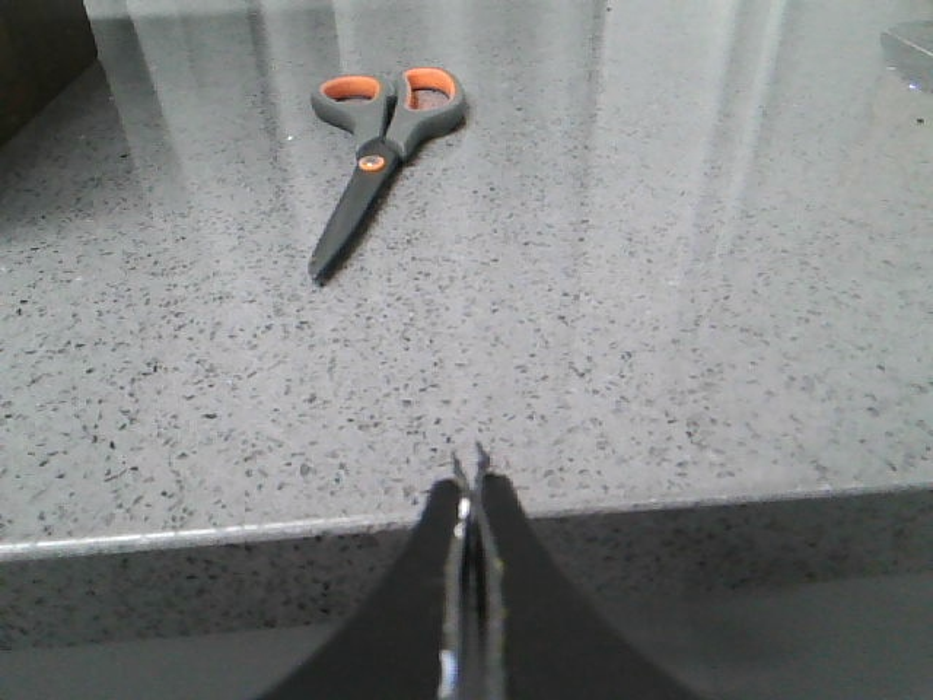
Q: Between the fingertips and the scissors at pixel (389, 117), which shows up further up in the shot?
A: the scissors at pixel (389, 117)
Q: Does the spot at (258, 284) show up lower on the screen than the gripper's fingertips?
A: no
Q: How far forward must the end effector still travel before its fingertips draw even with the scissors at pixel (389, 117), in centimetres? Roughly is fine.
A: approx. 27 centimetres
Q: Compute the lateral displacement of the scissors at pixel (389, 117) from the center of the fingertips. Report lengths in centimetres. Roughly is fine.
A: 4 centimetres left
